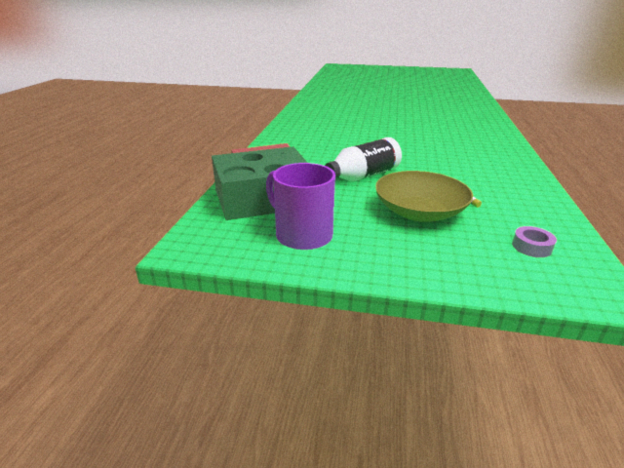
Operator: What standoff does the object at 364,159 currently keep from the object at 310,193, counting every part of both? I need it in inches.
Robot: 4.5 inches
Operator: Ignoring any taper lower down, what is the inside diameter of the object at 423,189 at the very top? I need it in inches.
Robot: 5.5 inches
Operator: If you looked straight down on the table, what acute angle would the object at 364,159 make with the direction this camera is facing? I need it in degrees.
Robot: 54°
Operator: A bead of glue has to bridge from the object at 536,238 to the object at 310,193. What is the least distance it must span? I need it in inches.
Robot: 9.7 inches
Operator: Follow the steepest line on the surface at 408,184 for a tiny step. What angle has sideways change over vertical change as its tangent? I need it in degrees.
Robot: 46°
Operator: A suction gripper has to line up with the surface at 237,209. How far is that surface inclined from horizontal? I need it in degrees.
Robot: 90°
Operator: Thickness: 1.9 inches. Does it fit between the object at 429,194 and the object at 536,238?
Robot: yes
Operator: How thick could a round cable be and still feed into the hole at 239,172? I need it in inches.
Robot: 1.9 inches
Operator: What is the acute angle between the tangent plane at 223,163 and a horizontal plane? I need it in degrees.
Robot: 0°
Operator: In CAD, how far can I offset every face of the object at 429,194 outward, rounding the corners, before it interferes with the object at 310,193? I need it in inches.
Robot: 3.1 inches
